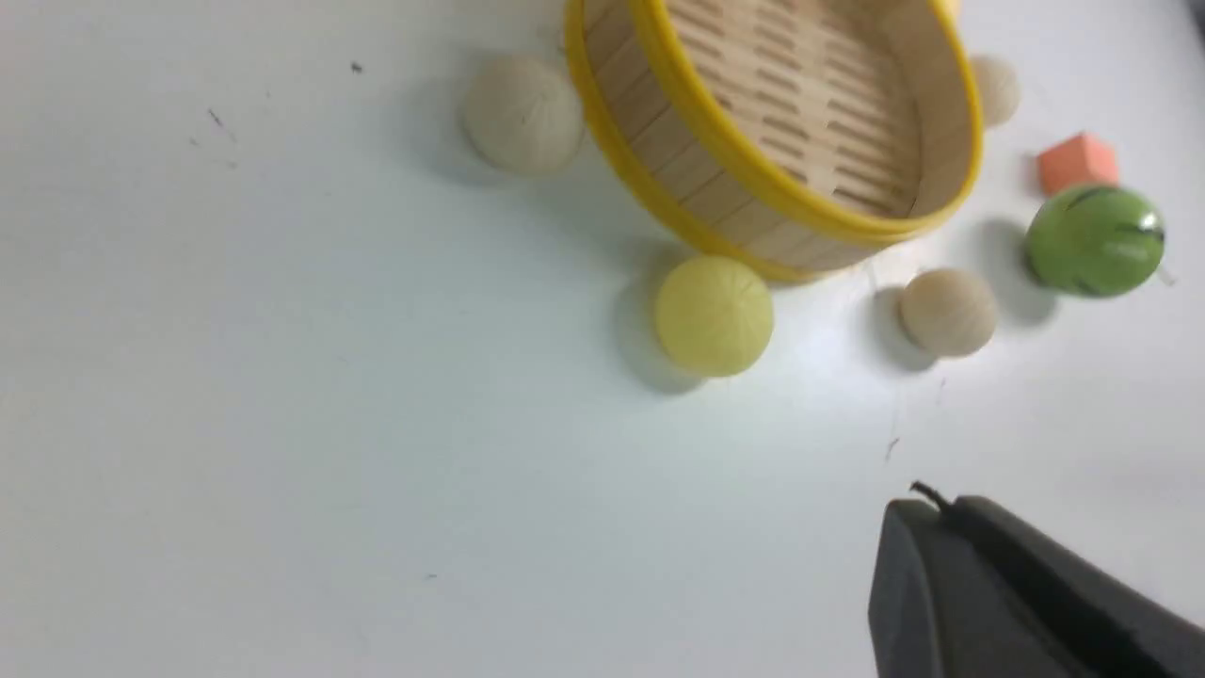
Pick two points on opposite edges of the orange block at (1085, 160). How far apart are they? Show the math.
Actual span ≈ 5.1 cm
Opposite edges: (1039, 168), (1115, 156)
Apparent span = √((1115 − 1039)² + (168 − 156)²) = 77 px
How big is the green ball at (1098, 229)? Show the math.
Actual span ≈ 6.5 cm
Opposite edges: (1085, 294), (1107, 185)
Apparent span = √((1107 − 1085)² + (294 − 185)²) = 111 px
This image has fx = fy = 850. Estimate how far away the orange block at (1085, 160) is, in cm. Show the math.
Distance = focal length × actual span / apparent span = 850 × 5.1 / 77 = 56.3 cm
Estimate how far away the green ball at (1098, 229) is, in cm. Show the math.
Distance = focal length × actual span / apparent span = 850 × 6.5 / 111 = 49.8 cm
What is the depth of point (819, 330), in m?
0.42
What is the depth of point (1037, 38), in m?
0.61
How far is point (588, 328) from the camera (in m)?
0.35
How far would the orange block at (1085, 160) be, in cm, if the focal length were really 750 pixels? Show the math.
Distance = focal length × actual span / apparent span = 750 × 5.1 / 77 = 49.7 cm
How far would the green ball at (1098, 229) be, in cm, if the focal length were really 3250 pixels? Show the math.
Distance = focal length × actual span / apparent span = 3250 × 6.5 / 111 = 190.3 cm
